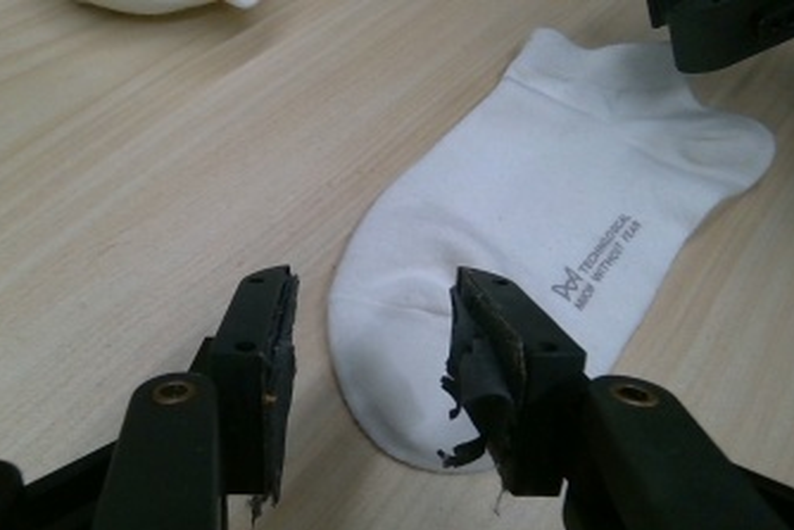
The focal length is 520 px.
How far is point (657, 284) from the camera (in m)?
0.157
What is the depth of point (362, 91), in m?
0.180
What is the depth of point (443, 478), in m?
0.121
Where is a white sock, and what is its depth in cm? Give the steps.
Position in the image: (562, 191)
Opposite edges: (422, 160), (628, 335)
Size in the image = sqrt((628 - 422)^2 + (335 - 160)^2) = 270 px
Real size: about 8.0 cm
Depth = focal length * real size / size in the image = 520 * 8.0 / 270 = 15.4 cm
